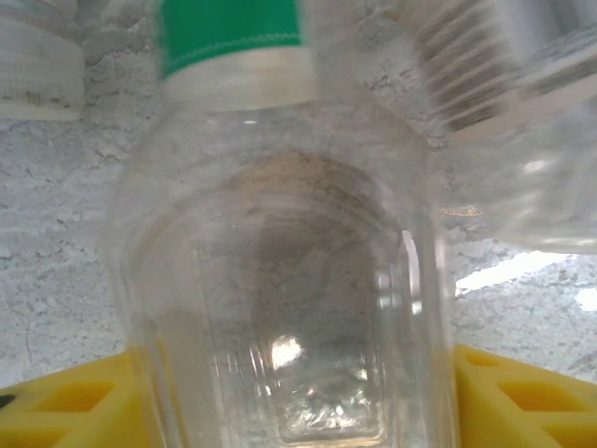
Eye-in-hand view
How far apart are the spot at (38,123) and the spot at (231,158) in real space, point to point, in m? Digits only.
0.061
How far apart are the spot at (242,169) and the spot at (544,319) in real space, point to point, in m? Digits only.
0.099
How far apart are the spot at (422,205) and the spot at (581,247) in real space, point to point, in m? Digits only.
0.046
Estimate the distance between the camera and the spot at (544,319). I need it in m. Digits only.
0.106
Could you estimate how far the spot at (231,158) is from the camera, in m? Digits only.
0.105
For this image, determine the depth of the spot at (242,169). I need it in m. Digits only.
0.106
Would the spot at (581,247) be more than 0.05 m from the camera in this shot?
Yes.
